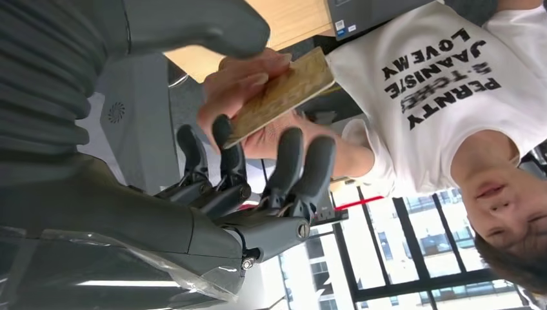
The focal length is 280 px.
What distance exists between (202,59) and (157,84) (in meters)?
0.767

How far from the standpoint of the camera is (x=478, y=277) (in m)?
4.238

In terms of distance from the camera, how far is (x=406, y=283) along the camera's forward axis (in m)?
4.618

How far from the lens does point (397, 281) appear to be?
15.366 ft

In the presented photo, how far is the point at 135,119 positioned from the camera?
41.30 inches

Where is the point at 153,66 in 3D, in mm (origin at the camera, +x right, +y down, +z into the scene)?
(-534, -412, 1238)

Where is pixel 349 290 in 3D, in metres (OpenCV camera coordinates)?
(1.367, 2.366, 4.961)

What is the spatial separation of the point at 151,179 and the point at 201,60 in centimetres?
59.8

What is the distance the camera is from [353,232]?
17.248 ft

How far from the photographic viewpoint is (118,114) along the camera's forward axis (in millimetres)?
1085

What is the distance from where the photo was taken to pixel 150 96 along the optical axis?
116.8 cm

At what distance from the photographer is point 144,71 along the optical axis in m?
1.174

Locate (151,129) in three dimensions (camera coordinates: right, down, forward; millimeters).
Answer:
(-491, -117, 1124)

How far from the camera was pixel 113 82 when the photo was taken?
1141mm
